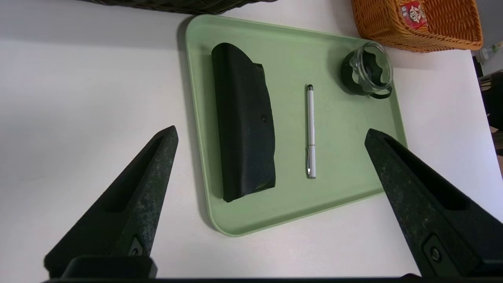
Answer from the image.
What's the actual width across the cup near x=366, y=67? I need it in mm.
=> roughly 83 millimeters
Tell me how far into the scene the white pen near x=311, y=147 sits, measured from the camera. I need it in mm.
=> Around 356 millimeters.
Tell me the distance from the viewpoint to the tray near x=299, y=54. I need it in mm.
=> The tray near x=299, y=54 sits about 384 millimeters away.
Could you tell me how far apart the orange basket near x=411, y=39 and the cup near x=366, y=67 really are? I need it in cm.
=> About 10 centimeters, straight-line.
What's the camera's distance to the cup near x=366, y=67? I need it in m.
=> 0.39 meters from the camera.
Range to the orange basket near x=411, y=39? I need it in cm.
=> Around 41 centimeters.
